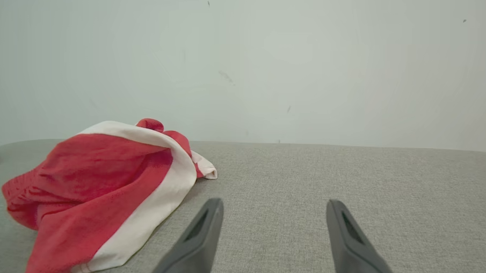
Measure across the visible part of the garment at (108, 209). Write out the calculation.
Physical size ≈ 10.5 cm
Edge pixels: (58, 143), (138, 250)
Apparent size = √((138 − 58)² + (250 − 143)²) = 134 px
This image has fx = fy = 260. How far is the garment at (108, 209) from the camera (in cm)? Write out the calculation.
Distance from the camera = focal length × physical size ÷ apparent size = 260 × 10.5 ÷ 134 = 20.4 cm
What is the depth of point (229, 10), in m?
0.592
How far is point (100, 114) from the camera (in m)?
0.770
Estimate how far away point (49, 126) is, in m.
0.823
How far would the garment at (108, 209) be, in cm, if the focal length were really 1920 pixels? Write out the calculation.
Distance from the camera = focal length × physical size ÷ apparent size = 1920 × 10.5 ÷ 134 = 150.4 cm
